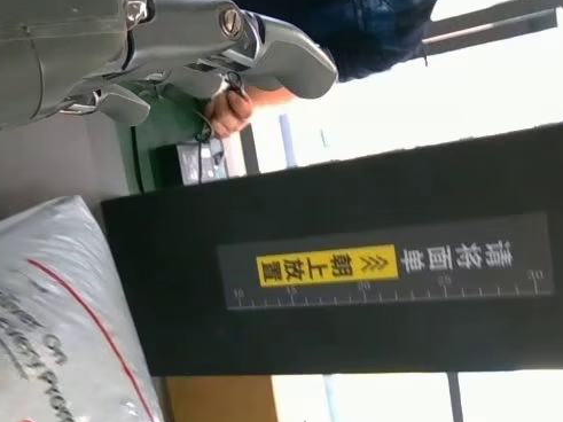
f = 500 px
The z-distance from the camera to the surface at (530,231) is 12.4 inches.
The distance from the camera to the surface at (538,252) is 12.4 inches.
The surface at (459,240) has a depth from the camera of 12.8 inches.
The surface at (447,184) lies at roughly 12.7 inches from the camera.
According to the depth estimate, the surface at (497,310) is 12.7 inches from the camera.
